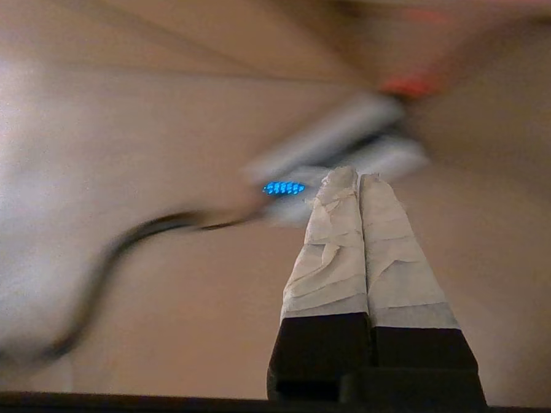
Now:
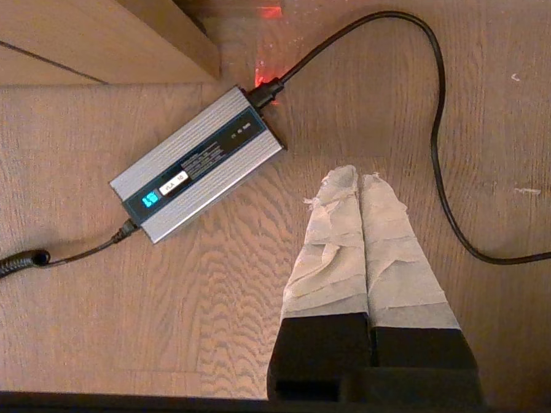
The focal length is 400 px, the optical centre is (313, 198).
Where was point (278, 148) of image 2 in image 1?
[412, 156]
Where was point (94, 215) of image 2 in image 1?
[230, 194]
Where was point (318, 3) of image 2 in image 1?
[479, 7]
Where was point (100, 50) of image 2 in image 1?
[263, 52]
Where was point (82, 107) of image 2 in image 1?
[234, 94]
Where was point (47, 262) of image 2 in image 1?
[187, 227]
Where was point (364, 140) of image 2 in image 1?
[506, 159]
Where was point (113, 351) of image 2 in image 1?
[229, 317]
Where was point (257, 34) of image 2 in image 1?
[407, 36]
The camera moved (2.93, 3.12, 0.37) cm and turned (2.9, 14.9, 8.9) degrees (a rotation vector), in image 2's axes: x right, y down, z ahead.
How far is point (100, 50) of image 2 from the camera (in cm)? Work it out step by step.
Match in image 1: (263, 52)
Lens distortion: small
Corrected for the turn = (263, 52) rotated by (-2.9, -14.9, -8.9) degrees = (131, 83)
Shift in y = 83 - 50 = 33 px
Pixels from centre = 83 - 198 = -115 px
Depth = (focal length · move down - pixels from centre · move ahead) / shift = (400 · 3.12 - (-115) · 0.37) / 33 = (1248 - (-42.55)) / 33 = 1290.55 / 33 = 39.1 cm
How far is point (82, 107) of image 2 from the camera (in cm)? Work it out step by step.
Match in image 1: (234, 94)
Lens distortion: small
Corrected for the turn = (234, 94) rotated by (-2.9, -14.9, -8.9) degrees = (104, 130)
Shift in y = 130 - 107 = 23 px
Pixels from centre = 130 - 198 = -68 px
Depth = (focal length · move down - pixels from centre · move ahead) / shift = (400 · 3.12 - (-68) · 0.37) / 23 = (1248 - (-25.16)) / 23 = 1273.16 / 23 = 55.4 cm
